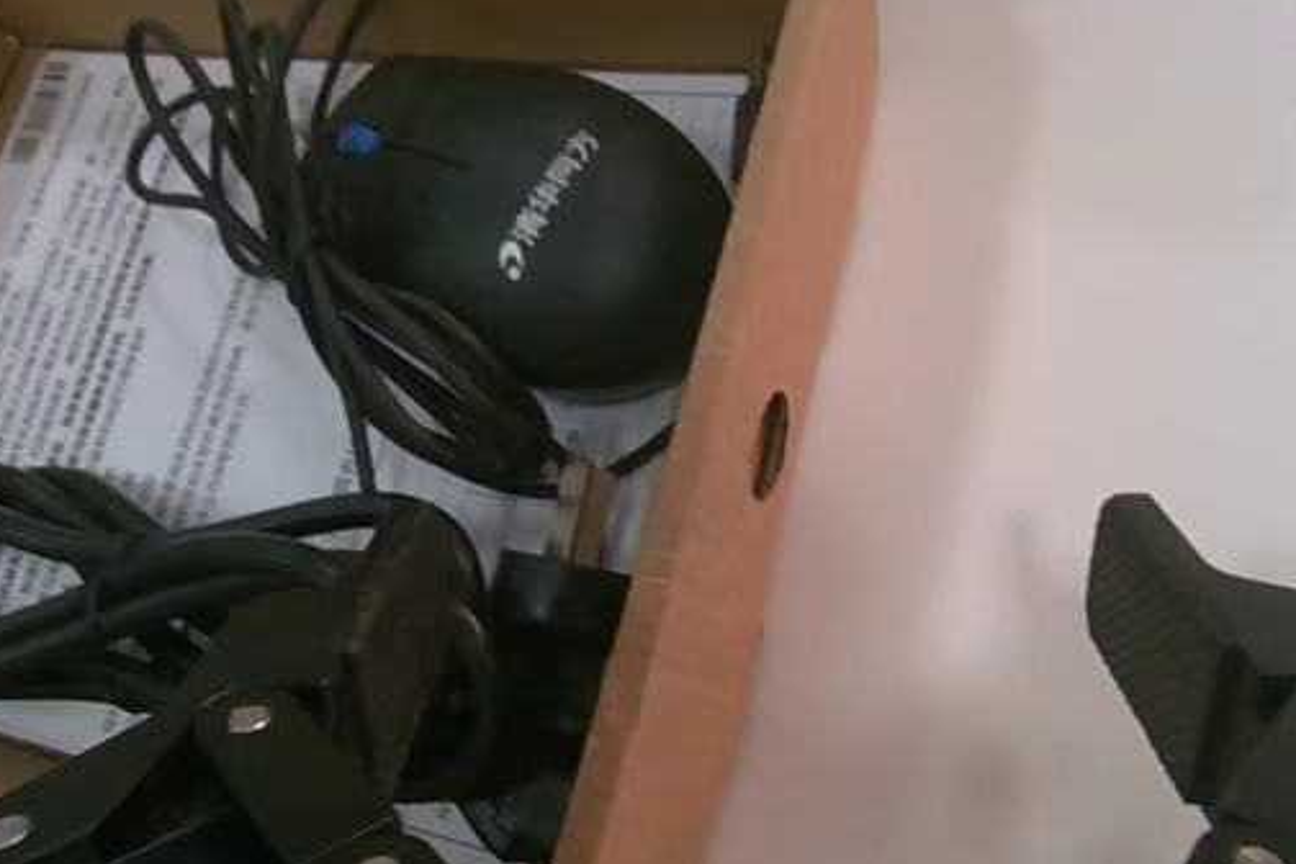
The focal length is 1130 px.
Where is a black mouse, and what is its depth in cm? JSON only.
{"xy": [551, 225], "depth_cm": 19.9}
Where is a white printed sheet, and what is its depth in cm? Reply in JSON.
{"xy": [73, 240], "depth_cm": 27.5}
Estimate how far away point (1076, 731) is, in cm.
18.8
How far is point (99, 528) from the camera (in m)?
0.227
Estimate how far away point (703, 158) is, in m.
0.211
